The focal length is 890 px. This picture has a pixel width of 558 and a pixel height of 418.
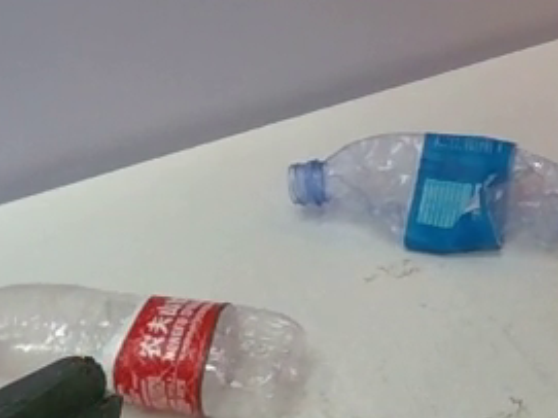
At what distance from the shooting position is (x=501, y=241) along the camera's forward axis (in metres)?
0.584

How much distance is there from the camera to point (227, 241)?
0.624 meters

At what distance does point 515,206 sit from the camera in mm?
584

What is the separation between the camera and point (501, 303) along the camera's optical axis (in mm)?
544

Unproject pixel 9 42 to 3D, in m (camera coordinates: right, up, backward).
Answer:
(-0.179, 0.111, -0.642)

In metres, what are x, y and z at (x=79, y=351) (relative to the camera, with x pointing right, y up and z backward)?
(-0.107, -0.078, -0.499)

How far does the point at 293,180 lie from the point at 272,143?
0.097 meters

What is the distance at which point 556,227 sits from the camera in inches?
22.45

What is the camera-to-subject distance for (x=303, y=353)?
21.02 inches

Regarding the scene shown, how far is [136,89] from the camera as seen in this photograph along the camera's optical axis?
69.3 cm

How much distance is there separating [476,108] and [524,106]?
3.8 centimetres

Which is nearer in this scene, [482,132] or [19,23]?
[19,23]

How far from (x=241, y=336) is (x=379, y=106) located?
1.018ft

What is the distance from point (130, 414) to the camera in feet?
1.690

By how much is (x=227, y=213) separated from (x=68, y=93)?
0.475 ft

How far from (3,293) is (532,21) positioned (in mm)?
511

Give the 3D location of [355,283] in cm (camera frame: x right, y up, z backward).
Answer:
(5.1, -4.8, -57.5)

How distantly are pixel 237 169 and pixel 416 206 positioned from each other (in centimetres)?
15.7

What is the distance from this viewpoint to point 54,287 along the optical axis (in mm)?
537
